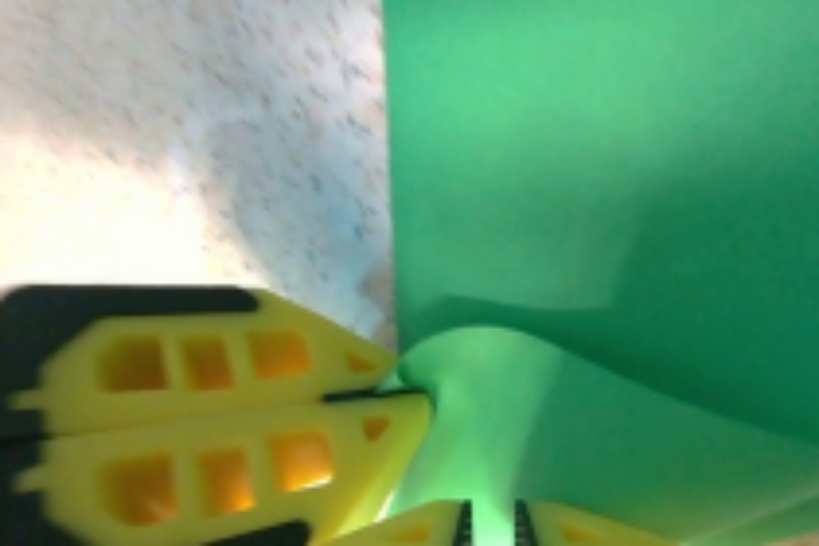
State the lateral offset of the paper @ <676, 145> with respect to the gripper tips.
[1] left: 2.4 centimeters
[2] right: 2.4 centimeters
[2] right: 2.4 centimeters
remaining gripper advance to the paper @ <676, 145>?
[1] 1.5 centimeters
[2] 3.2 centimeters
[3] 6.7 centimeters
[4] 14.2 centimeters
[1] 1.5 centimeters
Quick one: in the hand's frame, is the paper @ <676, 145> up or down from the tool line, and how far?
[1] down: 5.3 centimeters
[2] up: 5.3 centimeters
[2] up: 5.3 centimeters
